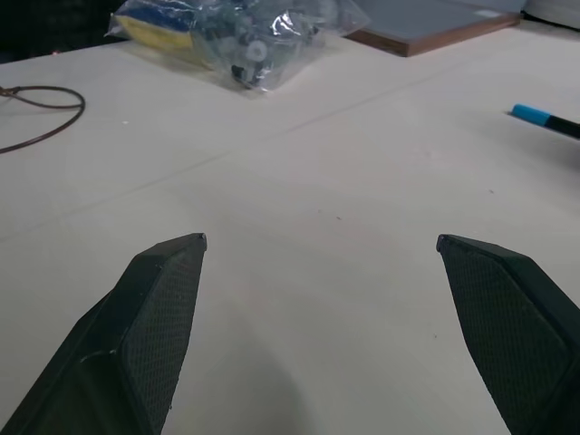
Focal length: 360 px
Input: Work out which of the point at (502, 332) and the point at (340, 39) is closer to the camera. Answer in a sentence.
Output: The nearer one is the point at (502, 332).
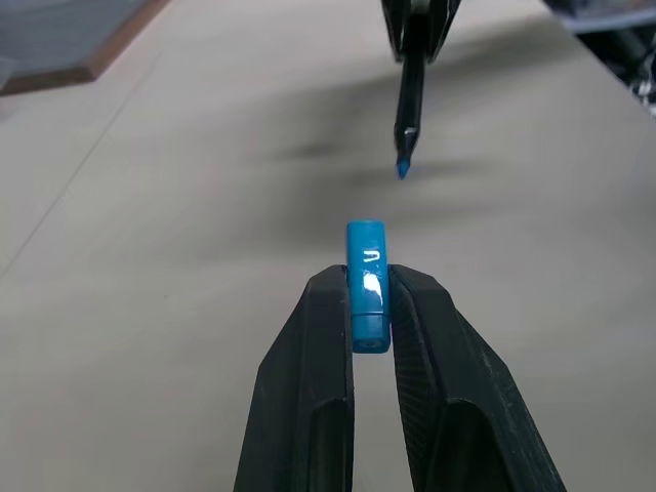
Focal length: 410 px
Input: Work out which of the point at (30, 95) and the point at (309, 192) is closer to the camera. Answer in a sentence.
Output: The nearer one is the point at (309, 192).
